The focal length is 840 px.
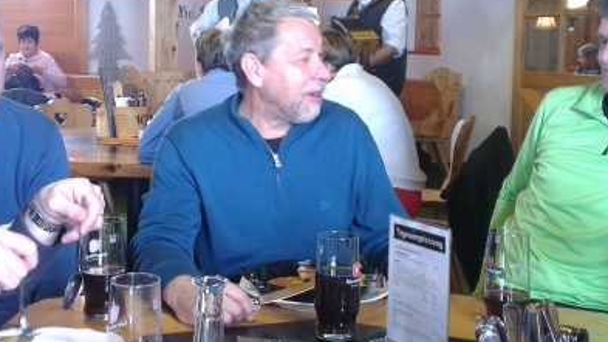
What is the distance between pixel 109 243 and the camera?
6.00 ft

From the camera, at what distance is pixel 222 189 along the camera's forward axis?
2.28m

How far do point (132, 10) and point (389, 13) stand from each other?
19.5 ft

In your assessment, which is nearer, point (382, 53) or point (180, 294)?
point (180, 294)

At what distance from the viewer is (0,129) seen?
99.3 inches

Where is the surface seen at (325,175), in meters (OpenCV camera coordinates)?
(0.06, 0.01, 2.38)

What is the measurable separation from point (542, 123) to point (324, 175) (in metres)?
0.76

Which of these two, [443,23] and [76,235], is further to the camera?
[443,23]

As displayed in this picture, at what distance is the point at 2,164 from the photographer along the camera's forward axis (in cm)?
252

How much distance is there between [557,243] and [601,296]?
7.8 inches

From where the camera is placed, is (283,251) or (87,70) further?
(87,70)

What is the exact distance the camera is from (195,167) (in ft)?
7.44

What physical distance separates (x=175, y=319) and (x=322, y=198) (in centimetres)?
76

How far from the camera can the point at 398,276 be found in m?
1.55

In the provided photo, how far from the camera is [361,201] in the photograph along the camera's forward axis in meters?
2.45

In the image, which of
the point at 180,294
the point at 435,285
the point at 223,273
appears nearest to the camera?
the point at 435,285

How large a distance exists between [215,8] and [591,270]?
5447 mm

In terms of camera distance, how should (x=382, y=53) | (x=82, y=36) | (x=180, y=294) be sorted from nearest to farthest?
(x=180, y=294) → (x=382, y=53) → (x=82, y=36)

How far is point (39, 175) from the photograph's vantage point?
2.57 metres

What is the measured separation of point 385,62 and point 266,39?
13.3 ft

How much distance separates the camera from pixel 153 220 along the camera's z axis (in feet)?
7.21

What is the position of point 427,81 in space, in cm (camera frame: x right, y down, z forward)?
(134, -98, 922)

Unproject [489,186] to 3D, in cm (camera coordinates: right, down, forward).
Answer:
(74, 6, 343)
